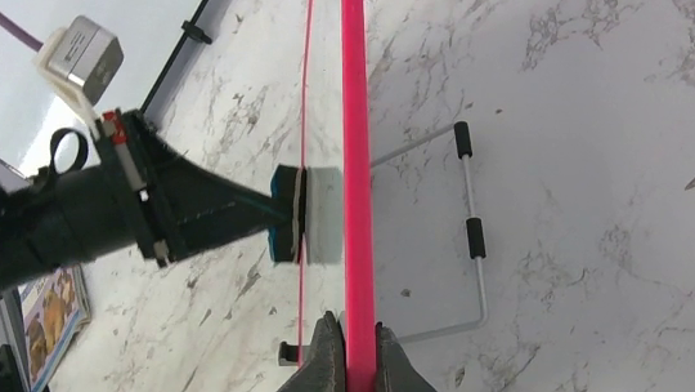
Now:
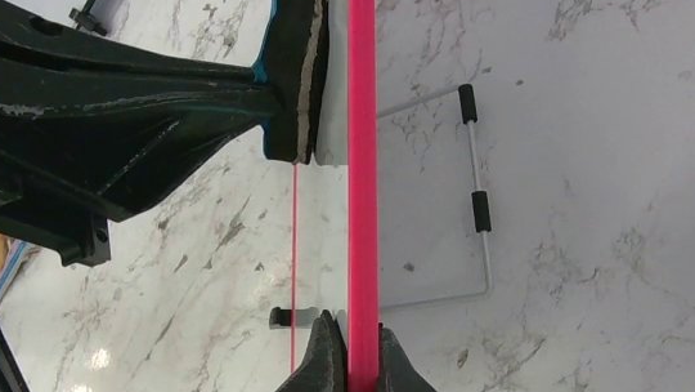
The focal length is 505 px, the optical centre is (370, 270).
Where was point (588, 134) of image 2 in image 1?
[565, 146]
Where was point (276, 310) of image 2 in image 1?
[283, 344]
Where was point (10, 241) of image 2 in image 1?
[67, 315]
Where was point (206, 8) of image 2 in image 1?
[235, 97]
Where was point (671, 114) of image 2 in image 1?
[641, 114]
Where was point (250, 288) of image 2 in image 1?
[263, 332]
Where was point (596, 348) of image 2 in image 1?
[592, 350]
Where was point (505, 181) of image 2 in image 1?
[490, 200]
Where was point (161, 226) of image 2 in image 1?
[190, 285]
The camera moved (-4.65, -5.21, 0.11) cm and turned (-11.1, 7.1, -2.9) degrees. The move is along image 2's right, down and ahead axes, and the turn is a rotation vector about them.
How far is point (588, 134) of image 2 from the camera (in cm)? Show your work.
Match in image 1: (565, 146)
Lens distortion: small
Without the rotation = (565, 146) rotated by (11.1, -7.1, 2.9) degrees = (515, 52)
Parallax in y = 52 - 134 = -82 px
Pixels from centre = 52 - 270 = -218 px
Depth = (focal length * move down - pixels from centre * move ahead) / parallax = (505 * (-5.21) - (-218) * 0.11) / (-82) = (-2631.05 - (-23.98)) / (-82) = -2607.07 / (-82) = 31.8 cm
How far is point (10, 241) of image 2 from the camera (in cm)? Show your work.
Match in image 1: (67, 315)
Lens distortion: small
Without the rotation = (67, 315) rotated by (11.1, -7.1, 2.9) degrees = (-27, 198)
Parallax in y = 198 - 241 = -43 px
Pixels from centre = 198 - 270 = -72 px
Depth = (focal length * move down - pixels from centre * move ahead) / parallax = (505 * (-5.21) - (-72) * 0.11) / (-43) = (-2631.05 - (-7.92)) / (-43) = -2623.13 / (-43) = 61.0 cm
